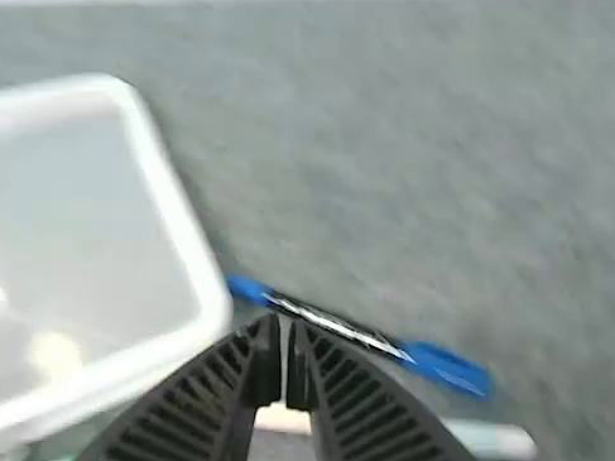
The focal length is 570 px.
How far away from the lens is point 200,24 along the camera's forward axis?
0.438 metres

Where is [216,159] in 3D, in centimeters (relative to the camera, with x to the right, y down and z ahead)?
(-5.6, -4.4, 35.6)

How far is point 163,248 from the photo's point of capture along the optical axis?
12.65 inches

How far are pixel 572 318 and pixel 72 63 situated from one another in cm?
37.8

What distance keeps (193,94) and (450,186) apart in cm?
18.6

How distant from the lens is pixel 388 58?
0.391m

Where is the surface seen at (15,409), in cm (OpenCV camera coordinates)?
(-14.0, 8.6, 27.7)

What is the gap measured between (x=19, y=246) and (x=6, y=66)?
0.178 m

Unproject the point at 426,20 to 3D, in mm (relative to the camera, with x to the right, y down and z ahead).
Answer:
(85, -150, 409)

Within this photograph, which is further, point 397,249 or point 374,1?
point 374,1

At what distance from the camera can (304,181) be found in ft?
1.111

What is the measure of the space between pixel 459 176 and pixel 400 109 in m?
0.064

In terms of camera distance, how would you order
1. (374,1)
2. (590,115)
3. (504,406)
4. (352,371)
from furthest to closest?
(374,1)
(590,115)
(504,406)
(352,371)

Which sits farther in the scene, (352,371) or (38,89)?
(38,89)

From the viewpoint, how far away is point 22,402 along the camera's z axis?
280 mm

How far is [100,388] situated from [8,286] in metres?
0.089

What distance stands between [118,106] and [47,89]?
5.8cm

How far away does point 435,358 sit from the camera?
26.2 cm

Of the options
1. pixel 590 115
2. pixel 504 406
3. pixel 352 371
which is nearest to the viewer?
pixel 352 371

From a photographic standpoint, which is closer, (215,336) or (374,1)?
(215,336)

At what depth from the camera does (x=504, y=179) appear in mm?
324

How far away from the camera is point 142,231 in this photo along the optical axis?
33.0cm

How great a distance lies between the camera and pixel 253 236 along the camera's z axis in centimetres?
31.9
